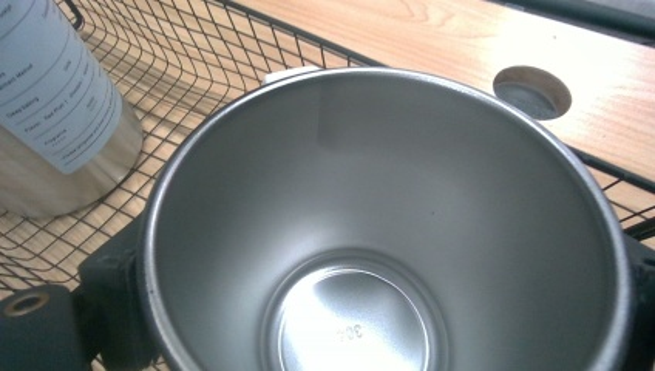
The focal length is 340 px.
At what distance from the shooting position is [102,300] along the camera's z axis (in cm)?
6.3

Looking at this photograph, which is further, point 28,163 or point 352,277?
point 28,163

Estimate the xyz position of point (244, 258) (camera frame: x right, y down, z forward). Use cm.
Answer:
(-2.4, 2.2, 9.9)

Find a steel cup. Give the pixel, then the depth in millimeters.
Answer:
(386, 232), 118 millimeters

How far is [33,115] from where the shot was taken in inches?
5.40

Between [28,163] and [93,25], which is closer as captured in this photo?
[28,163]

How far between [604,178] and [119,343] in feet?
0.786

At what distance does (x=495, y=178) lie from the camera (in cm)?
8.8

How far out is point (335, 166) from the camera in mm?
104

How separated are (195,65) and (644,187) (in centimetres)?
25.6

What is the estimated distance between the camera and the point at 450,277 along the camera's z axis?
10.4 cm

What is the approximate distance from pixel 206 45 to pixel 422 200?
22.4 cm

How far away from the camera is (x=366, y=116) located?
0.095m

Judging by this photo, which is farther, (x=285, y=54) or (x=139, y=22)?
(x=139, y=22)

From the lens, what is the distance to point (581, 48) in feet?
0.803

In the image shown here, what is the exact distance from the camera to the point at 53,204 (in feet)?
0.571

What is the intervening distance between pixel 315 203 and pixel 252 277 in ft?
0.101

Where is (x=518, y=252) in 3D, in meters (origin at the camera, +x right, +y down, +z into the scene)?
(0.049, 0.017, 0.085)
